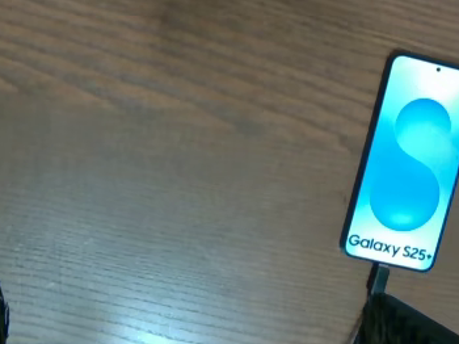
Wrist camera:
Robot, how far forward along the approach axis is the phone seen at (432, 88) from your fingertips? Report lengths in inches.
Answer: Around 9.4 inches
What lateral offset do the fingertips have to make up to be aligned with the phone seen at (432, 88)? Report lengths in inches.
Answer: Right: 7.3 inches
